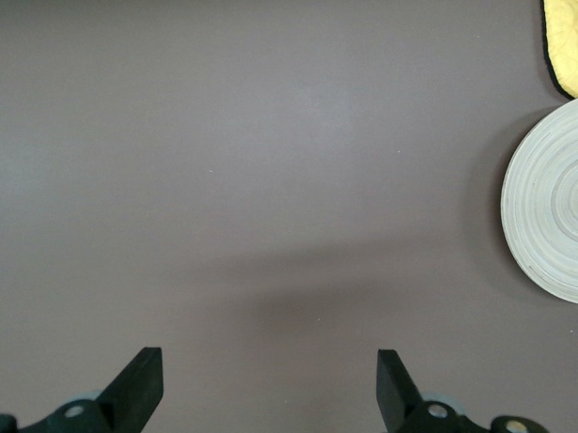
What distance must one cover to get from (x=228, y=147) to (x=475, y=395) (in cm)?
54.3

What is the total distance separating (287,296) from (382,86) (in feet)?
1.112

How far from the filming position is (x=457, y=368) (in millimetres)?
561

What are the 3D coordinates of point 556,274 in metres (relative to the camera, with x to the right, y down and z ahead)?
(0.394, 0.086, 0.524)

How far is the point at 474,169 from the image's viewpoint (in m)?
0.523

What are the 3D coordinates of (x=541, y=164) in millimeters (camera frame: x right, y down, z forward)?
(358, -73, 507)

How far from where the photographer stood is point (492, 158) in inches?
20.47

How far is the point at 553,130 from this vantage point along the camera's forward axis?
0.509 m

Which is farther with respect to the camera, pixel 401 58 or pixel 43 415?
pixel 43 415

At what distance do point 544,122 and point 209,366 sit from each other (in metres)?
0.621

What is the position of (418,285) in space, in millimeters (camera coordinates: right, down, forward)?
(197, 104, 547)

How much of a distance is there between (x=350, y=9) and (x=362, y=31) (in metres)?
0.034

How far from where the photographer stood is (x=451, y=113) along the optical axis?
51.5cm

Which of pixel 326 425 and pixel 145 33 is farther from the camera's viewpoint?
pixel 326 425

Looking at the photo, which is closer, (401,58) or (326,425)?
(401,58)

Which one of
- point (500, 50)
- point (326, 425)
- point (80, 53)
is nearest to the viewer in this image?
point (500, 50)

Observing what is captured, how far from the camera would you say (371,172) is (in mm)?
530

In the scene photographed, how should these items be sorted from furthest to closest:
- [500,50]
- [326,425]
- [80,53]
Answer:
[326,425] > [80,53] > [500,50]

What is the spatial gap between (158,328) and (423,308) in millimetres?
417

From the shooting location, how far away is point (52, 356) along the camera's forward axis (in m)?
0.599

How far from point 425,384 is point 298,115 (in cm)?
46.0

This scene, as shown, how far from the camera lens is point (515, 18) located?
19.52 inches

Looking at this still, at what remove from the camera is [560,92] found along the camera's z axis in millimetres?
503
